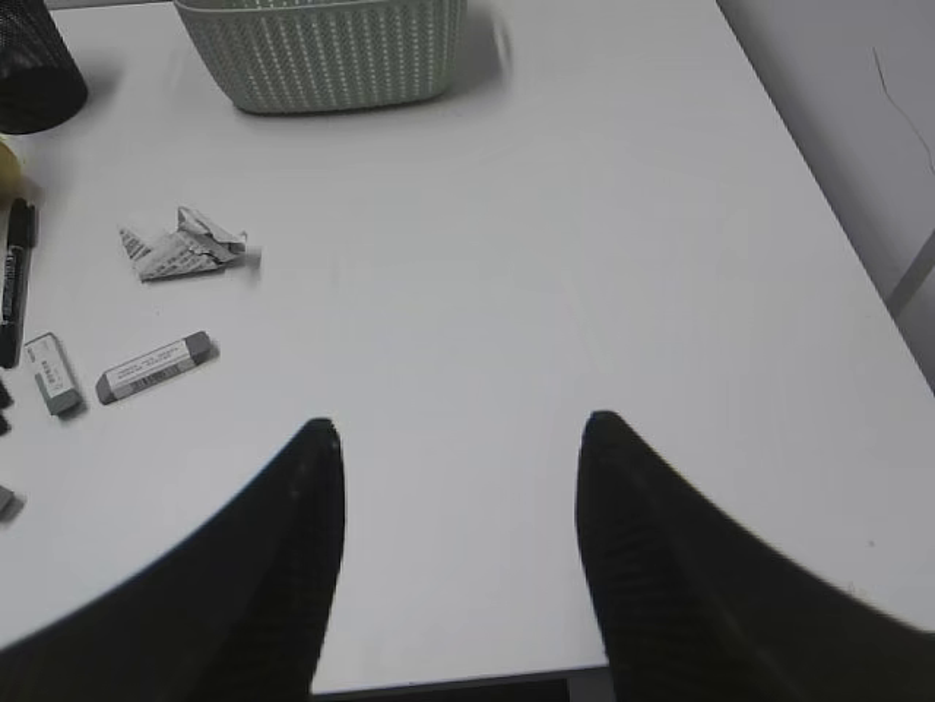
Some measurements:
What is the depth gap between the gripper fingertips and the white label seen at (47,361), along the approach direction only? Report lengths in meters. Answer: About 0.255 meters.
How far does the black pen seen at (21,233) sit to either side of the jaws? Report lengths in meters. Answer: 0.273 meters to the left.
Point the gripper at the basket seen at (281,57): going by the camera picture, up or down? Answer: Up.
What is the remaining forward travel for the fingers to reach the black pen seen at (21,233)? Report lengths in meters. Answer: About 0.347 meters.
Would you say the white label seen at (47,361) is left or right of the gripper? Answer: Left.
How far is the basket seen at (281,57) beyond where the jaws currently end, along the gripper axis? Report lengths in meters. Answer: About 0.424 meters.
